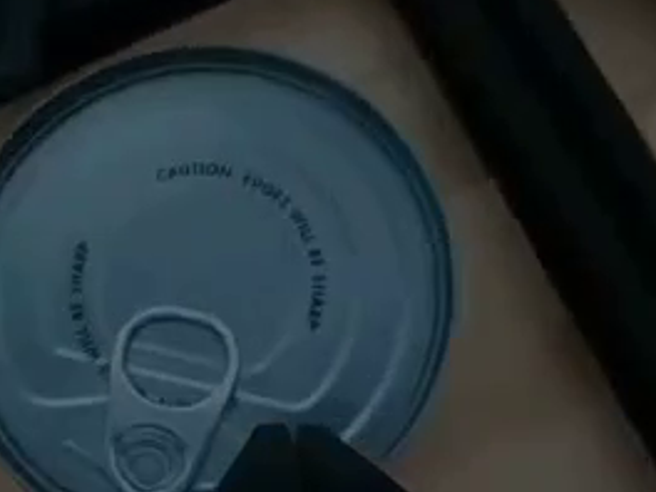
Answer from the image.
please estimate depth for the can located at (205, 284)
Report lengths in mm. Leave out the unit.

124

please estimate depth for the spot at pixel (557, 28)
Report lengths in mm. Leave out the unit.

175

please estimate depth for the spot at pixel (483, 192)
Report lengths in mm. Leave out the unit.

180

